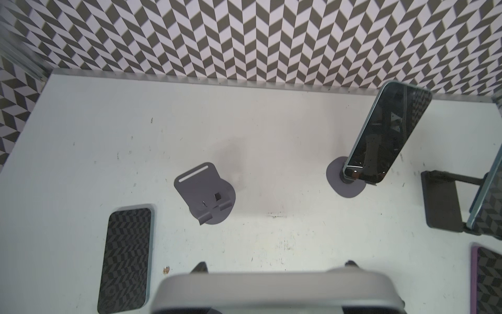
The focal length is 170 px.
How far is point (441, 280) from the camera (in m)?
0.326
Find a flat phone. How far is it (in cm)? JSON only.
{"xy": [125, 258], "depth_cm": 29.1}
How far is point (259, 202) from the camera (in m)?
0.346
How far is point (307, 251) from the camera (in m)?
0.324
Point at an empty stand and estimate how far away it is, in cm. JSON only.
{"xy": [202, 190], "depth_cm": 25.5}
